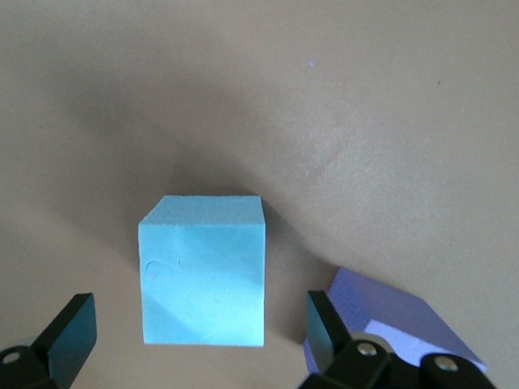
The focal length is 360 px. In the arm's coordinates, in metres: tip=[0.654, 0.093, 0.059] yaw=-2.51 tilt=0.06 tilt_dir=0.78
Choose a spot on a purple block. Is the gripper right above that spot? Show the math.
Purple block: pixel (399, 324)
Spot straight below the gripper: (203, 290)
Gap right in the image ≈ 0.097 m
Gap up in the image ≈ -0.021 m
Image right, in the arm's axes = (cos(yaw), sin(yaw)) = (cos(-2.51), sin(-2.51)) = (-0.807, -0.590)
Image up, in the arm's axes = (-sin(yaw), cos(yaw)) = (0.590, -0.807)
Move = gap right × image right + gap up × image up = 0.097 × (-0.807, -0.590) + (-0.021) × (0.590, -0.807) = (-0.091, -0.040) m
Target = tip + move = (0.654, 0.093) + (-0.091, -0.040) = (0.563, 0.053) m
Length of the move = √((-0.091)² + (-0.040)²) = 0.099 m
Lined up (within 0.02 m)? 0.099 ≥ 0.02, so no
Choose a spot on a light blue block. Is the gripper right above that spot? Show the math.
Light blue block: pixel (203, 268)
Spot straight below the gripper: (203, 290)
Gap right in the image ≈ 0.000 m
Gap up in the image ≈ 0.011 m
Image right, in the arm's axes = (cos(yaw), sin(yaw)) = (cos(-2.51), sin(-2.51)) = (-0.807, -0.590)
Image up, in the arm's axes = (-sin(yaw), cos(yaw)) = (0.590, -0.807)
Move = gap right × image right + gap up × image up = 0.000 × (-0.807, -0.590) + 0.011 × (0.590, -0.807) = (0.006, -0.009) m
Target = tip + move = (0.654, 0.093) + (0.006, -0.009) = (0.660, 0.084) m
Length of the move = √(0.006² + (-0.009)²) = 0.011 m
Lined up (within 0.02 m)? 0.011 < 0.02, so yes
